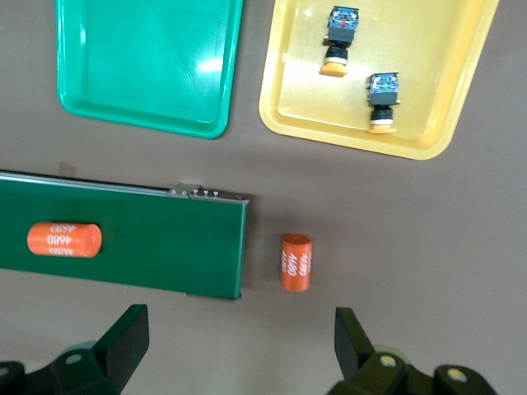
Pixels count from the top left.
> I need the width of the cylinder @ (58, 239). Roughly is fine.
Roughly 46 mm.
